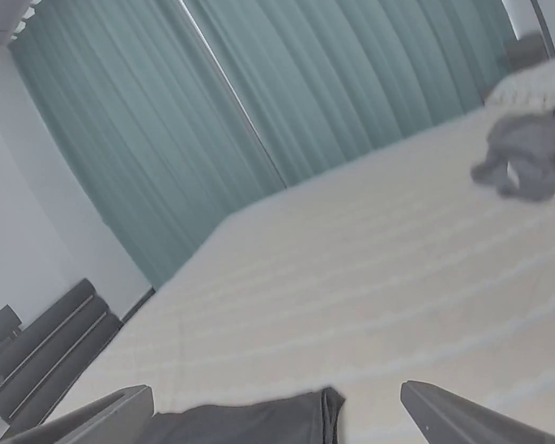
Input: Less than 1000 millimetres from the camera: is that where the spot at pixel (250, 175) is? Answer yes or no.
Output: no
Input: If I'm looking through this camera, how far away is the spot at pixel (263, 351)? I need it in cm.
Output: about 40.5 centimetres
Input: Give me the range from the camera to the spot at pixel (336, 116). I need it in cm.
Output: about 158.0 centimetres
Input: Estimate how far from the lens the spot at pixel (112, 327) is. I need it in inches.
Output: about 78.1 inches
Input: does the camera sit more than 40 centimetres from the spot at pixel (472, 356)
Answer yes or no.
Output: no
